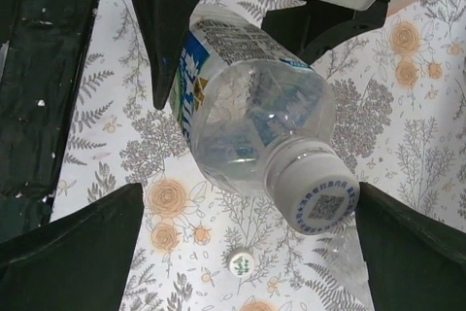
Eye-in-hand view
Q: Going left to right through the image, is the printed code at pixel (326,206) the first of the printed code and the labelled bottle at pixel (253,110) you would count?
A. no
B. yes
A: A.
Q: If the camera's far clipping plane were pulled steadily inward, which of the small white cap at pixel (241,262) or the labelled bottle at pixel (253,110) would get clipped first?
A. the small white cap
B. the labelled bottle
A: A.
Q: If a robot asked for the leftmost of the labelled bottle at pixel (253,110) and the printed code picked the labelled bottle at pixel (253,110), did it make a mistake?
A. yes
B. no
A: B.
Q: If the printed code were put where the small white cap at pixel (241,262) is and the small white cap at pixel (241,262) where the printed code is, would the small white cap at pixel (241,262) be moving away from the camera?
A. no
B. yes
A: A.
